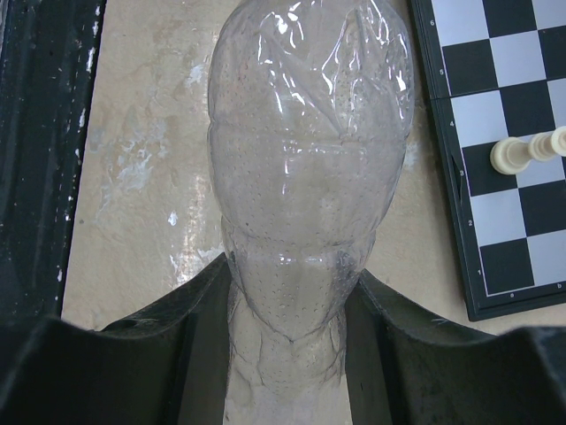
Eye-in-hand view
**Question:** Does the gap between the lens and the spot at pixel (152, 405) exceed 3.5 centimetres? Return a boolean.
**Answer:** true

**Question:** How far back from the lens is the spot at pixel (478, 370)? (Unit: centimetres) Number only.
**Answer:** 4.2

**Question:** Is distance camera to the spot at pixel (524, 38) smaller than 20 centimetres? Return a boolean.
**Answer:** false

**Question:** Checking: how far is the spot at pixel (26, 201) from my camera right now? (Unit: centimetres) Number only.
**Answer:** 24.7

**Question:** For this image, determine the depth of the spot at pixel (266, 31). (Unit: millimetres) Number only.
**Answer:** 75

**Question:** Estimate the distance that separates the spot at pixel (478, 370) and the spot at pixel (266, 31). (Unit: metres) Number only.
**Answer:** 0.073

